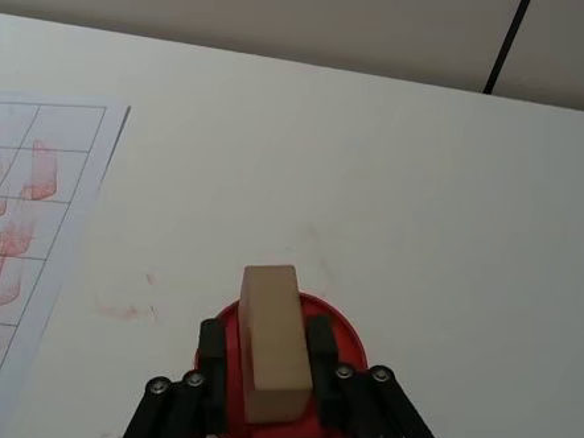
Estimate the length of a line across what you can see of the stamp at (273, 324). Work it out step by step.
Real size ≈ 4.8 cm
Edges: (269, 266), (280, 422)
Apparent size = √((280 − 269)² + (422 − 266)²) = 156 px
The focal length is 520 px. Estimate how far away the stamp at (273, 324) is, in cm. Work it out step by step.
Distance = focal length × real size ÷ apparent size = 520 × 4.8 ÷ 156 = 16.0 cm
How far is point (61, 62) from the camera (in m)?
0.31
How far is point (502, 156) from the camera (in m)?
0.27
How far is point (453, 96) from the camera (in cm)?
29.7
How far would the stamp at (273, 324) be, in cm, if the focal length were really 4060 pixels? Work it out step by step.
Distance = focal length × real size ÷ apparent size = 4060 × 4.8 ÷ 156 = 124.9 cm
